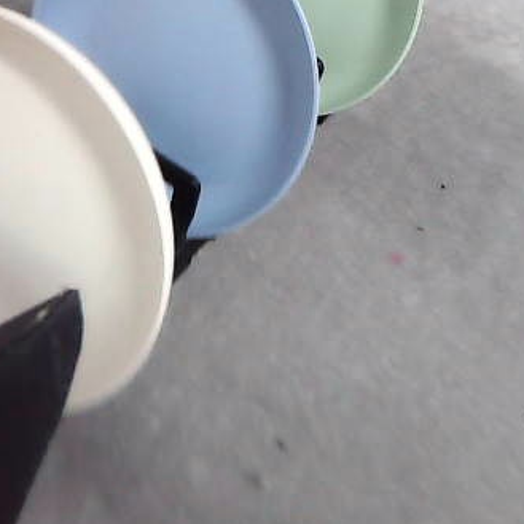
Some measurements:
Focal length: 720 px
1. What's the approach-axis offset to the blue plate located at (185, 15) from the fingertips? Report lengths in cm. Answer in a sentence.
Projected onto the approach axis, the distance from the fingertips to the blue plate located at (185, 15) comes to 33.2 cm.
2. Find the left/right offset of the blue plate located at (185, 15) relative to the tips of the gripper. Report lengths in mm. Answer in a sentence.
The left-right offset of the blue plate located at (185, 15) with respect to the end effector is 87 mm left.
